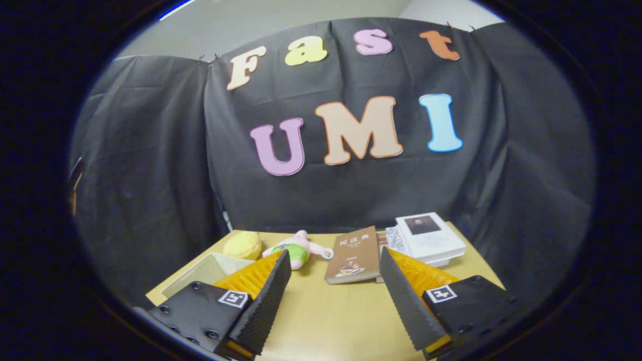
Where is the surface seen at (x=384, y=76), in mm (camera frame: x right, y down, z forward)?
(292, -581, 701)

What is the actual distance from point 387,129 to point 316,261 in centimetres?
70.5

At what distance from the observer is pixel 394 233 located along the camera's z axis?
1.983ft

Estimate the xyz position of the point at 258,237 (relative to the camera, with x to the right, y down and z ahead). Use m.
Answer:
(-0.280, 0.283, 0.726)

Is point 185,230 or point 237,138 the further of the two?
point 237,138

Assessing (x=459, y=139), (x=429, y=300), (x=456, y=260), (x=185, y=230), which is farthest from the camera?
(x=185, y=230)

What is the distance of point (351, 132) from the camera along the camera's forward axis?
2.646ft

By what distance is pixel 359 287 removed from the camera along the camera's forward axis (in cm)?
43.7

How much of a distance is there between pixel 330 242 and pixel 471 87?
1.125 m

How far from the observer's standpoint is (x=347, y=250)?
579mm

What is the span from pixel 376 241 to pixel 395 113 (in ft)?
2.096

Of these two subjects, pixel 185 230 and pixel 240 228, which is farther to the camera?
pixel 240 228

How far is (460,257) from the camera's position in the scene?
1.380 feet

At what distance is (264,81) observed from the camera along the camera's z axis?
0.889 meters

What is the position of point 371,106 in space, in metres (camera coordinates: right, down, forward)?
(0.228, -0.398, 0.754)

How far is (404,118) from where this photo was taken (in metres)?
0.722

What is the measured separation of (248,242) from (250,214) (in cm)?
41.4

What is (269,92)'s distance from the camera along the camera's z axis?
893 millimetres

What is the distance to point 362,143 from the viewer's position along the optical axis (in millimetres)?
803

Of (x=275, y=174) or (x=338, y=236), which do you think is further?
(x=275, y=174)

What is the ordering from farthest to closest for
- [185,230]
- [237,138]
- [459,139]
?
[237,138] → [185,230] → [459,139]

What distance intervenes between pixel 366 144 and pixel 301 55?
2.321ft

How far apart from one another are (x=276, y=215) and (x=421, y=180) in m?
0.805
